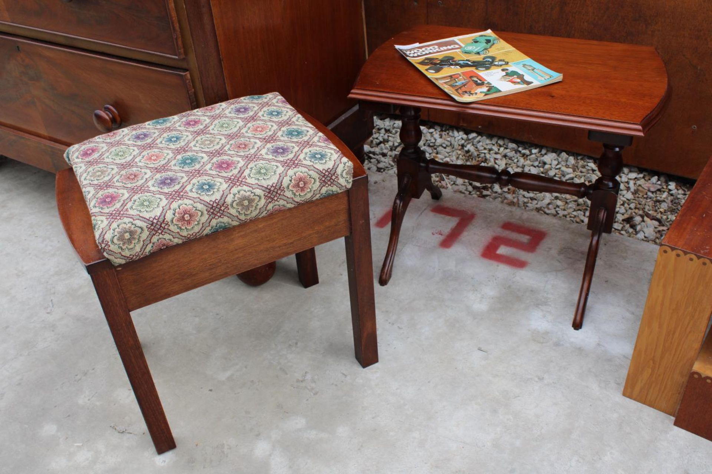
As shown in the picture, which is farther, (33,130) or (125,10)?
(33,130)

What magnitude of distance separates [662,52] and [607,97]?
0.63m

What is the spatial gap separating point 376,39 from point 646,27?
89 cm

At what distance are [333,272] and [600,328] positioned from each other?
2.22ft

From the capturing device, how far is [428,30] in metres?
1.68

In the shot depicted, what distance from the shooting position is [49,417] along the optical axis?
139 cm

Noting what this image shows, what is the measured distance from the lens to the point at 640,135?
1196mm

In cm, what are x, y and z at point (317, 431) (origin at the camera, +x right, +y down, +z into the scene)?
(-8, 39, 131)

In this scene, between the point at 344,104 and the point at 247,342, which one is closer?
the point at 247,342

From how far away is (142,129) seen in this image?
4.15 ft

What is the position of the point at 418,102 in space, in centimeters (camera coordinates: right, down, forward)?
(13, -28, 136)

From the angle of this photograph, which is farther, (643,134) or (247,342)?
(247,342)

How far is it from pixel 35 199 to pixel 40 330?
2.33ft

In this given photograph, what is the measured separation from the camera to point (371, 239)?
5.99 ft

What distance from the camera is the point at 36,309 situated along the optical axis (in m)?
1.69

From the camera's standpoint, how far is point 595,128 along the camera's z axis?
1.23 meters

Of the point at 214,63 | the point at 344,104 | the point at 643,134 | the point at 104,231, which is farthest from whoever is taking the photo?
the point at 344,104

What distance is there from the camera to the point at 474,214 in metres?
1.91

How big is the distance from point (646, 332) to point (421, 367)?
0.46 m

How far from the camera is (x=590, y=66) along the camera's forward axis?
55.6 inches

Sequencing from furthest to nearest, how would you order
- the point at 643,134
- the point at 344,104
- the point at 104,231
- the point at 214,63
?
1. the point at 344,104
2. the point at 214,63
3. the point at 643,134
4. the point at 104,231

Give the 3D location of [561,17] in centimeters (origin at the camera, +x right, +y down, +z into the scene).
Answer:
(59, -63, 188)

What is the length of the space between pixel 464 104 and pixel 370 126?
2.66ft
